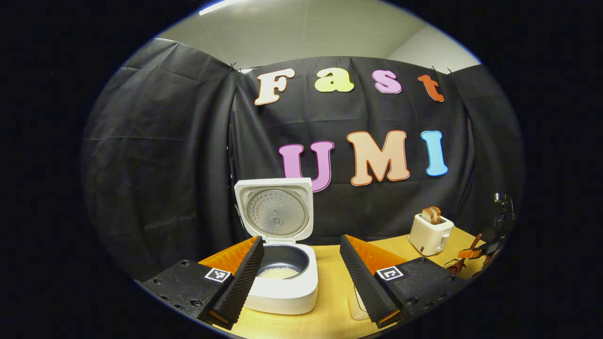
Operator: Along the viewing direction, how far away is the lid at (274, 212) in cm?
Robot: 43.2
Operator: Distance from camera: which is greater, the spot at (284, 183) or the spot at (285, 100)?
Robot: spot at (285, 100)
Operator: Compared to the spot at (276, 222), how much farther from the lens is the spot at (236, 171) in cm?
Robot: 37.9
